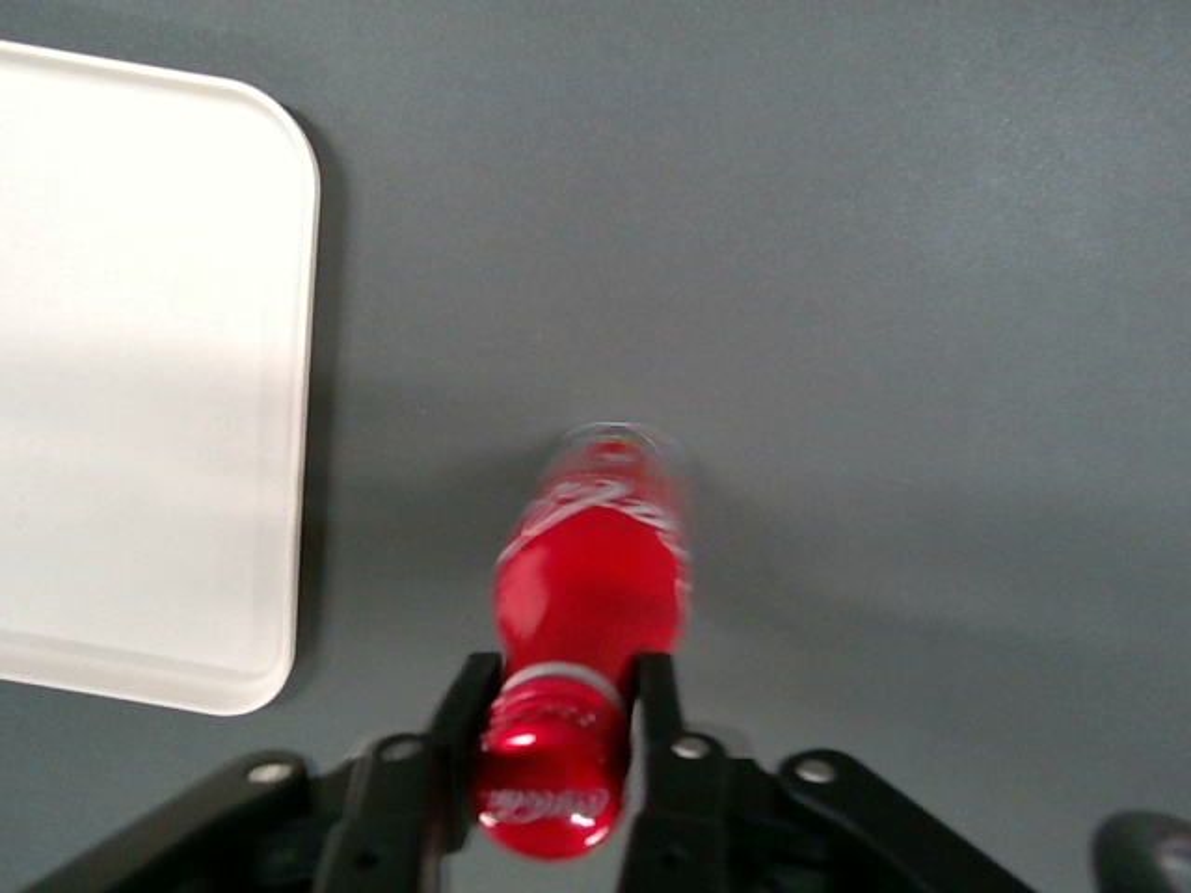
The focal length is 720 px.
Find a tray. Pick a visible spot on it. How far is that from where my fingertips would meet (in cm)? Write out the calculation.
Where the fingertips would meet: pixel (559, 693), depth ~ 15.5 cm
Tray: pixel (159, 190), depth ~ 27.8 cm
Forward = object depth - fingertip depth = 27.8 - 15.5 = 12.3 cm
Right of the fingertips ~ -16.5 cm
Down from the fingertips ~ -15.4 cm
Straight-line distance = sqrt(forward**2 + right**2 + down**2) = sqrt(12.3**2 + (-16.5)**2 + (-15.4)**2) = 25.7 cm
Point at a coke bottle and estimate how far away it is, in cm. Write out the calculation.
Pixel: (592, 568)
Edges: (498, 632), (670, 651)
Size in the image = sqrt((670 - 498)**2 + (651 - 632)**2) = 173 px
Real size ~ 3.9 cm
Depth = focal length * real size / size in the image = 720 * 3.9 / 173 = 16.2 cm
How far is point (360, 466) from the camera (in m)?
0.30
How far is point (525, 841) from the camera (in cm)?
12.1
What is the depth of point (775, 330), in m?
0.28
